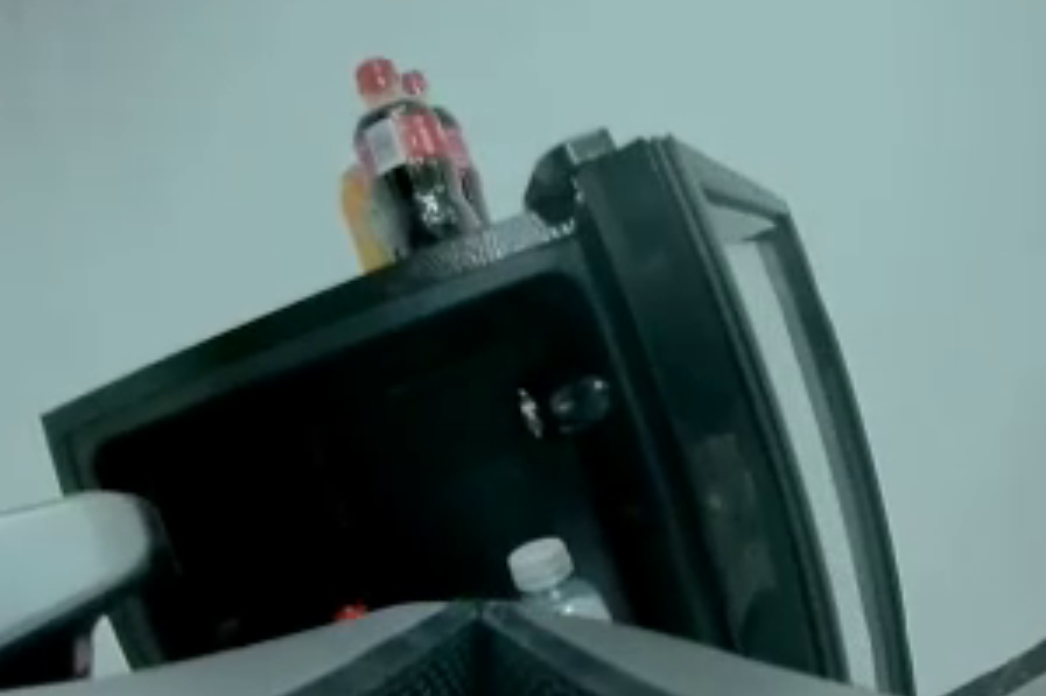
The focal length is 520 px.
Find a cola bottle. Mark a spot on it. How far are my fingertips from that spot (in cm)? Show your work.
Where the fingertips would meet: at (456, 596), depth ≈ 10.7 cm
Cola bottle: at (400, 134), depth ≈ 31.8 cm
Ahead = object depth − fingertip depth = 31.8 − 10.7 = 21.1 cm
Right of the fingertips ≈ -4.9 cm
Down from the fingertips ≈ -19.0 cm
Straight-line distance = √(ahead² + right² + down²) = √(21.1² + (-4.9)² + (-19.0)²) = 28.8 cm
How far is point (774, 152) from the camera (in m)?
0.772
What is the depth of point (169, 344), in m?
0.935
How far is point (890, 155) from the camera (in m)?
0.736
